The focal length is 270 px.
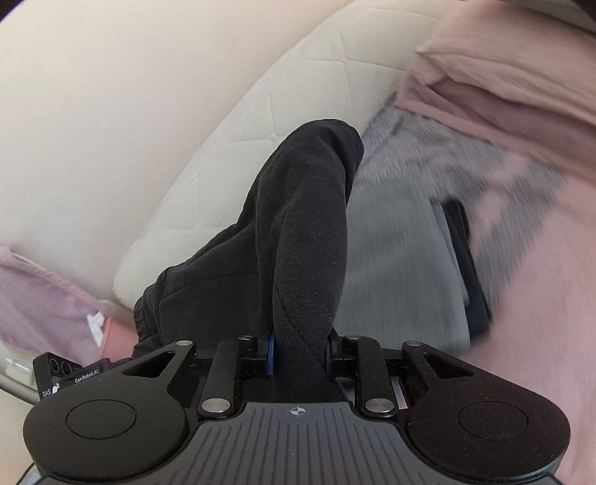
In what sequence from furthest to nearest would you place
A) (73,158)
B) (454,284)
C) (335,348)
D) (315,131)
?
1. (73,158)
2. (454,284)
3. (315,131)
4. (335,348)

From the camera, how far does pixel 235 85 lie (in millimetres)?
548

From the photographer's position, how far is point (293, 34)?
52.1 centimetres

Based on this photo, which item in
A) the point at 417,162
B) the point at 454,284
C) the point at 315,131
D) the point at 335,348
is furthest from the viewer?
the point at 417,162

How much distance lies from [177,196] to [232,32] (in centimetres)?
41.6

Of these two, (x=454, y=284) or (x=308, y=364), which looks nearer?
(x=308, y=364)

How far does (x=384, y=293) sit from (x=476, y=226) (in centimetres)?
16.0

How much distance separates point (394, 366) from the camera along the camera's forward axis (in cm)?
8.4

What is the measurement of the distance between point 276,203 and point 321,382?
86 mm

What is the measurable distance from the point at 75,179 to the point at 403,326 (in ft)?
2.445

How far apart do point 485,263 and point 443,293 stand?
97mm

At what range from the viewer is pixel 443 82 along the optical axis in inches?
14.18

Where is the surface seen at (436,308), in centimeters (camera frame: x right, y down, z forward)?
(14.1, 5.0, 24.8)

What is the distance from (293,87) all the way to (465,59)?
310mm

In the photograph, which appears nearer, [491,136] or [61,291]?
[491,136]

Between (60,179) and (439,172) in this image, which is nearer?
(439,172)

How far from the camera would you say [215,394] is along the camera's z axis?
0.063m

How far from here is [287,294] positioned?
0.110 m

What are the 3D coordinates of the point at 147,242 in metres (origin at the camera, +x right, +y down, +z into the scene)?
(-0.317, -0.035, 0.549)

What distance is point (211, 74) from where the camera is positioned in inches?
20.44

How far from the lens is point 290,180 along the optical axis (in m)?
0.131

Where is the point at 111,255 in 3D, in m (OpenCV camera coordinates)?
(-0.484, -0.008, 0.631)

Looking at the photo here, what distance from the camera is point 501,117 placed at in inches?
11.49
